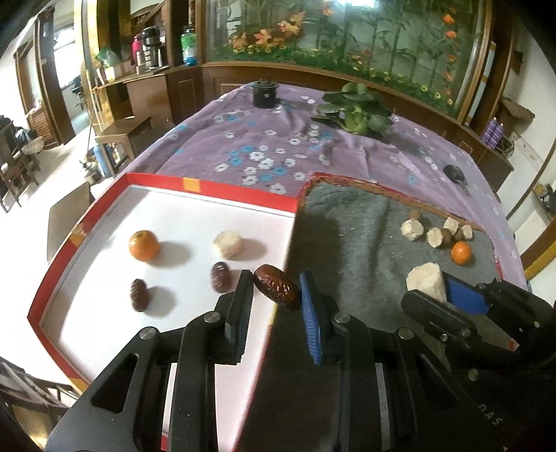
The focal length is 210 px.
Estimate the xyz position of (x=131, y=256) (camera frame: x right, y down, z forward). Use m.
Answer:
(-0.158, 0.032, 0.196)

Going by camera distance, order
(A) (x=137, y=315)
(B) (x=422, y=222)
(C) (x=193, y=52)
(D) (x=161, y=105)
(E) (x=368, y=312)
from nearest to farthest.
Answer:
(A) (x=137, y=315), (E) (x=368, y=312), (B) (x=422, y=222), (C) (x=193, y=52), (D) (x=161, y=105)

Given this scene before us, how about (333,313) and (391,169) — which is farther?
(391,169)

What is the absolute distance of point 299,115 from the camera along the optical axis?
458 mm

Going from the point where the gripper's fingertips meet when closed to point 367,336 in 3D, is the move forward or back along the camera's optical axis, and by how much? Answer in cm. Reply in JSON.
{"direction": "back", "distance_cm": 6.5}

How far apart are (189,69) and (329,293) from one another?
5.002 feet

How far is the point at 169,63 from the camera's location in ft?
3.434

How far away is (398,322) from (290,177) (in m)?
0.240

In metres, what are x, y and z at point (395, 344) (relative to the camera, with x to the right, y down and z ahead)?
(0.044, 0.043, 0.061)

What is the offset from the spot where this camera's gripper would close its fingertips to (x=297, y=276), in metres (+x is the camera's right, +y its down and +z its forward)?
(0.021, 0.013, 0.074)

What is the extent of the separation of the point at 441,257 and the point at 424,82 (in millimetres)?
1386

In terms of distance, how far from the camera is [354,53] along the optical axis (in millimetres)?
914

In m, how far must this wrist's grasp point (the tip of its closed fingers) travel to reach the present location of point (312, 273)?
0.088

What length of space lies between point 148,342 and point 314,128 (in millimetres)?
459

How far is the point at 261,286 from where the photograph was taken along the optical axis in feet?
0.385

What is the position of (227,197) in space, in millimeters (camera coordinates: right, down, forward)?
(-59, -36, 254)

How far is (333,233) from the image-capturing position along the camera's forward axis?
24.4cm

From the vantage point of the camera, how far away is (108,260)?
0.188m

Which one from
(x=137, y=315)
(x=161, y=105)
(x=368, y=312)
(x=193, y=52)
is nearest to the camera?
(x=137, y=315)

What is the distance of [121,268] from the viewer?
18.4cm

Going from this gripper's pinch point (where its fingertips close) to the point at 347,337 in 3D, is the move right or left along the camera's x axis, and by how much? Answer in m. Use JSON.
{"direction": "right", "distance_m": 0.026}

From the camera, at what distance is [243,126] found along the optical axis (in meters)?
0.406

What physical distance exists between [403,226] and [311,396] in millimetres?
233

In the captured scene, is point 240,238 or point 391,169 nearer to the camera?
point 240,238

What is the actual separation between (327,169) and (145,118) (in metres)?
1.372

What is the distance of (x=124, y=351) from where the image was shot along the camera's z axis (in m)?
0.052

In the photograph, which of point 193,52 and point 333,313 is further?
point 193,52
